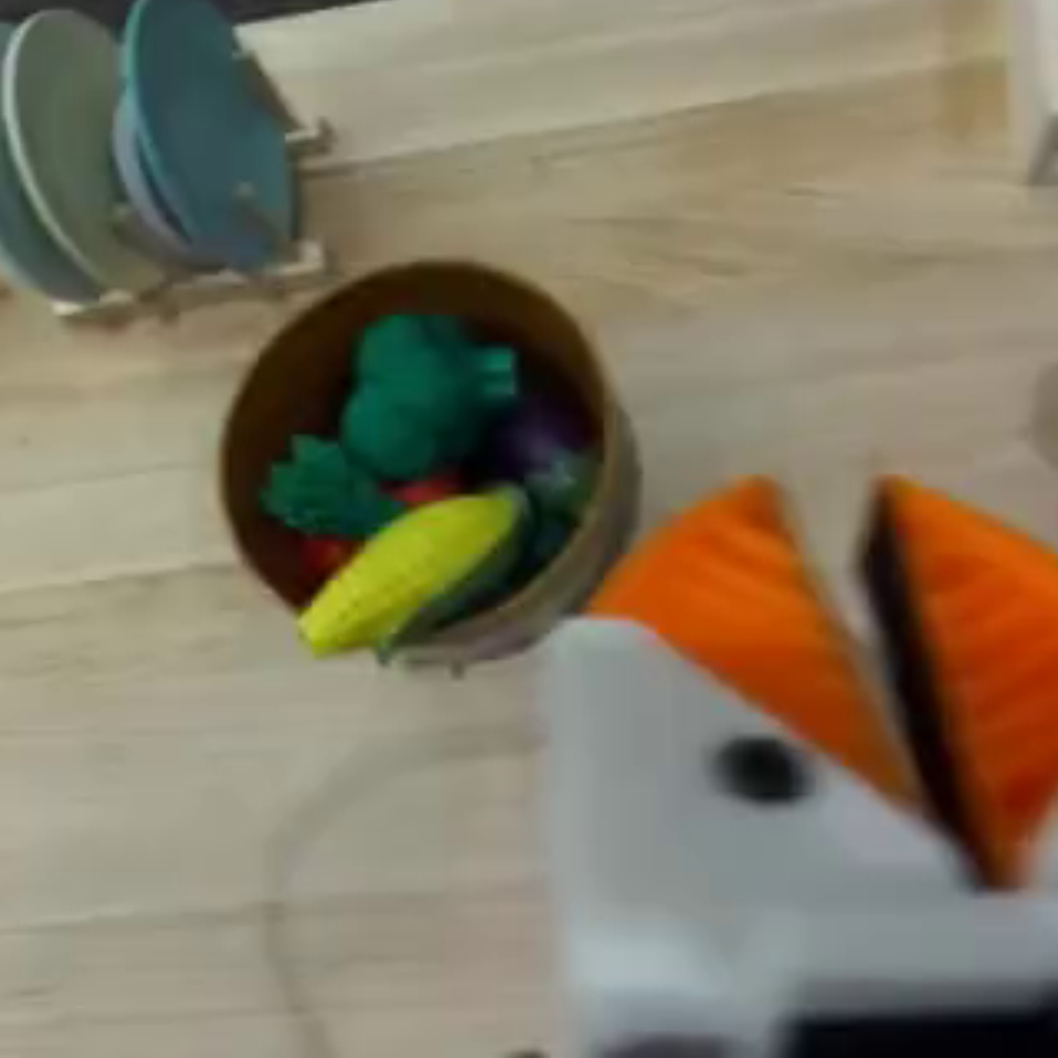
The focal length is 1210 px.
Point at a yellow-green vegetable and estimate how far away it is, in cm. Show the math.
Pixel: (409, 568)
Edge pixels: (304, 643), (520, 494)
Span in the image = √((520 − 304)² + (643 − 494)²) = 262 px
True span ≈ 8.7 cm
Depth = focal length × true span ÷ span in the image = 1210 × 8.7 ÷ 262 = 40.2 cm
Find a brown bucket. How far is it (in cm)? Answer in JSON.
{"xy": [436, 485], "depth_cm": 43.4}
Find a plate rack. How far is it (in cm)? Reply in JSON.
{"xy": [124, 144], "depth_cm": 47.3}
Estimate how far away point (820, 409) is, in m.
0.488
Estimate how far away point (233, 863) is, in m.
0.474
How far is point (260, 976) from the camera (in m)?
0.460
